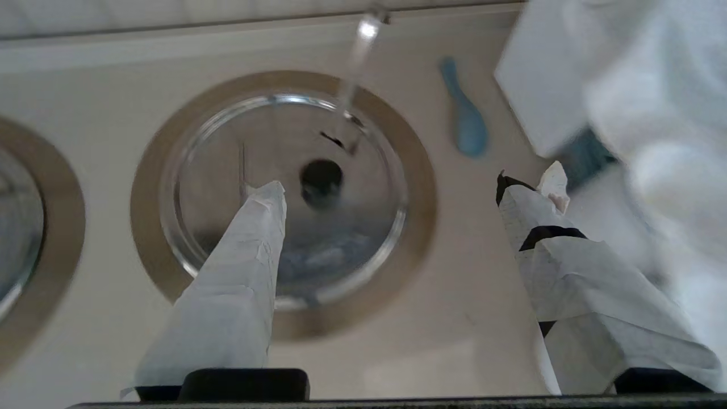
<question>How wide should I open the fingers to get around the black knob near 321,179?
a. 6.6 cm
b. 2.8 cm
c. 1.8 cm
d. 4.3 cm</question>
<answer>d</answer>
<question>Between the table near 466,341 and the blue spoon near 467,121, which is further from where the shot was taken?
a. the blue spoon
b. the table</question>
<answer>a</answer>
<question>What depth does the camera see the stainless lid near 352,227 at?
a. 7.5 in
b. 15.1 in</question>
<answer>b</answer>
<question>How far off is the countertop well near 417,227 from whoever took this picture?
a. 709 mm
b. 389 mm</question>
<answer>b</answer>
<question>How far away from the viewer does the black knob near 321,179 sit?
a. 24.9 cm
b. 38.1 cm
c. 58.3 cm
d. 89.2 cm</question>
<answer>b</answer>
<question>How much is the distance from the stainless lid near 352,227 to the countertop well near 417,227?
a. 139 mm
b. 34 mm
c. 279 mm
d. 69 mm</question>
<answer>d</answer>
